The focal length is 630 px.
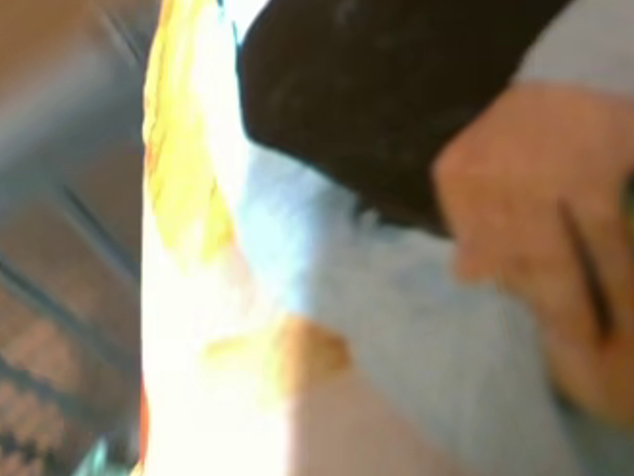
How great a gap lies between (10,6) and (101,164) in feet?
0.389

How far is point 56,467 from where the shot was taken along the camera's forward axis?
0.362 metres

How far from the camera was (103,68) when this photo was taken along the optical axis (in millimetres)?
197

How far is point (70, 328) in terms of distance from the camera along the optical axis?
0.276 m

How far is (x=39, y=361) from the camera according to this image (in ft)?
0.915

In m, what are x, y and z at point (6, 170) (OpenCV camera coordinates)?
(-0.102, -0.022, 0.196)

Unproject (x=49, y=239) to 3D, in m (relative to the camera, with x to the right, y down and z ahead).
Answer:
(-0.102, 0.001, 0.228)

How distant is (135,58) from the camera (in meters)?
0.200

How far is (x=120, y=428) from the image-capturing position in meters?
0.376

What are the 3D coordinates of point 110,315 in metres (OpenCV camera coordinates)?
(-0.098, 0.037, 0.289)

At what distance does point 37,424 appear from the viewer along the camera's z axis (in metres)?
0.318

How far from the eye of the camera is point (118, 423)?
0.373m

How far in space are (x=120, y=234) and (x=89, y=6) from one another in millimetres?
128

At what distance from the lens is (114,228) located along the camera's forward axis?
247 mm

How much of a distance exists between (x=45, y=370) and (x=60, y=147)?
0.133 m
